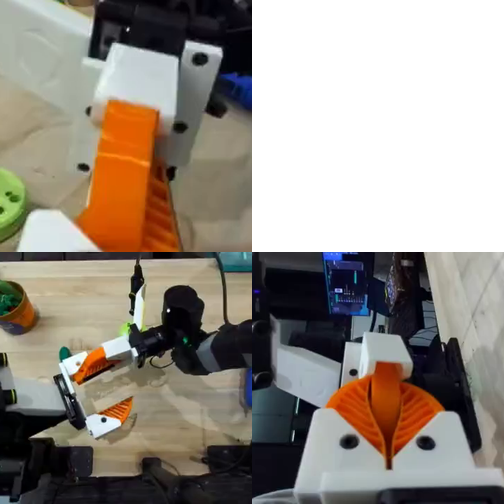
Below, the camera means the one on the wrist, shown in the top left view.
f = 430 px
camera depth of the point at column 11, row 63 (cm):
27.4
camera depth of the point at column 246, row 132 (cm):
51.8
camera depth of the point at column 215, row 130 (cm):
51.7
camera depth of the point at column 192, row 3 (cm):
28.3
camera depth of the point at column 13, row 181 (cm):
36.9
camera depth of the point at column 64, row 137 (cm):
47.9
